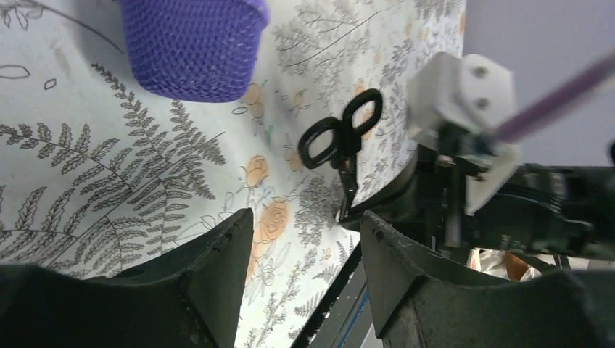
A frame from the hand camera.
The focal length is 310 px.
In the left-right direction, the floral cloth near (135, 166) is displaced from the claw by 6.8 cm to the left.
